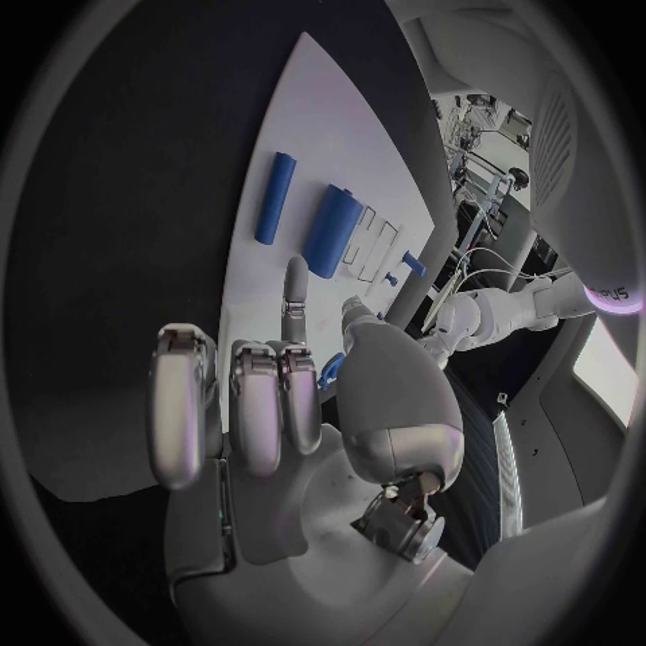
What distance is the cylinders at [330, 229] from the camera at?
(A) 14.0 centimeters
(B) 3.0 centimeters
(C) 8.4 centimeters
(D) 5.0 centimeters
A
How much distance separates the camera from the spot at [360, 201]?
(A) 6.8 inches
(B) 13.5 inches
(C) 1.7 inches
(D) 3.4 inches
A
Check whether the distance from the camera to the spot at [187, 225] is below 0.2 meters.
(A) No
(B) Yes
B
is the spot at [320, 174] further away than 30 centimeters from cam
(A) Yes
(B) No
B
